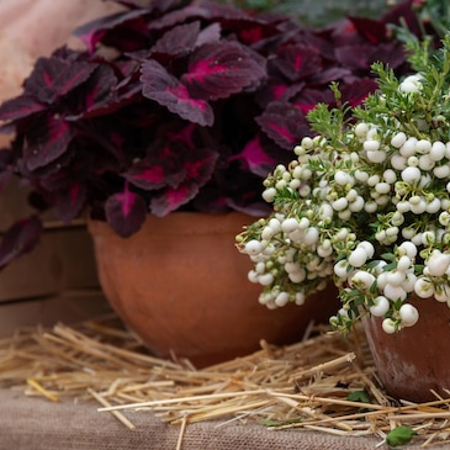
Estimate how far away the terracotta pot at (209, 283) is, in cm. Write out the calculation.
Endpoints: (114, 310), (335, 289)
True span ~ 22.9 cm
Span in pixels = sqrt((335 - 114)**2 + (310 - 289)**2) = 222 px
Focal length ~ 1770 px
Depth = focal length * true span / span in pixels = 1770 * 22.9 / 222 = 182.6 cm
